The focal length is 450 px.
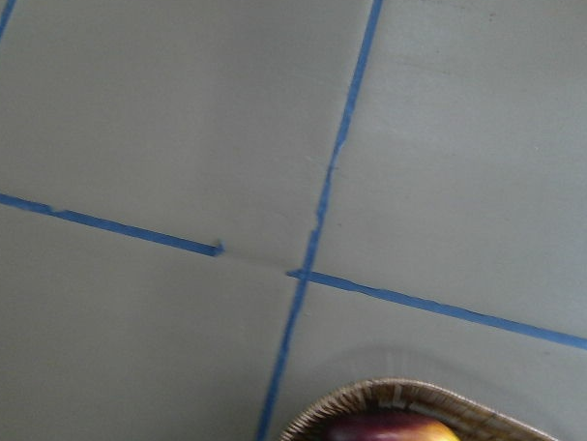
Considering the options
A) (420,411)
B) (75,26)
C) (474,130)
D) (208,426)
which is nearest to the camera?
(420,411)

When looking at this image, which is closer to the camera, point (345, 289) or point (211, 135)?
point (345, 289)

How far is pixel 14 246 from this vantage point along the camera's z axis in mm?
460

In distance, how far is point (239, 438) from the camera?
16.61 inches

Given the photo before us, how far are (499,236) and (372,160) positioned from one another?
14.7 centimetres

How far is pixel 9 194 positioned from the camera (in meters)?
0.47

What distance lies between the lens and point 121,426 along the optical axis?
42.7 centimetres

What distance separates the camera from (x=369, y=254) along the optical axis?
0.45 meters

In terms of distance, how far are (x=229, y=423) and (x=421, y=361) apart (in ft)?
0.63

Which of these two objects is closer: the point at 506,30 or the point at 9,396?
the point at 9,396

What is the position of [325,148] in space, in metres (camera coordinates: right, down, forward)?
(0.033, -0.075, 0.465)

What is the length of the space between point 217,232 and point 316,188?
0.365 ft

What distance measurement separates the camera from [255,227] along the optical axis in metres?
0.45

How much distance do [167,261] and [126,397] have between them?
0.14 metres

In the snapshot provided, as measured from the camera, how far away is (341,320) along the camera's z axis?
43.6 cm

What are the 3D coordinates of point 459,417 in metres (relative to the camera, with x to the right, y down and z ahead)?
(0.146, 0.172, 0.389)

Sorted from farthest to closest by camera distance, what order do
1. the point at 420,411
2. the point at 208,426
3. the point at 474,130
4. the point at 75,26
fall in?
1. the point at 75,26
2. the point at 474,130
3. the point at 208,426
4. the point at 420,411

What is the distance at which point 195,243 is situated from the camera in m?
0.45

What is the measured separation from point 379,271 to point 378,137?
0.454 ft

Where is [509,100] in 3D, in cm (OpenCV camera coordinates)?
(22.6, -12.6, 46.7)

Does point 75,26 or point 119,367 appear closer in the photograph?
point 119,367

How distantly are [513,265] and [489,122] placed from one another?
149 mm

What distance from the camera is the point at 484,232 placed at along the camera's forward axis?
1.461ft
